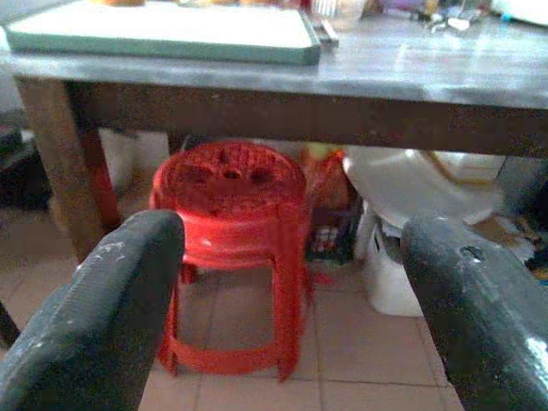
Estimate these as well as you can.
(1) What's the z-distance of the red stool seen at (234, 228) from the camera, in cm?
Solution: about 61.4 cm
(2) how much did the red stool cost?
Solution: Can't tell the stool's price from the photo.
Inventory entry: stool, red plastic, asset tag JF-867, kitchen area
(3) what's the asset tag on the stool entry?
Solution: JF-867
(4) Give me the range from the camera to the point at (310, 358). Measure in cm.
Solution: about 91.0 cm
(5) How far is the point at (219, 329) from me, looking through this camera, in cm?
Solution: about 93.9 cm
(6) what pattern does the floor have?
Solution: tiles with grout lines
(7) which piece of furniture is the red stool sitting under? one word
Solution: table
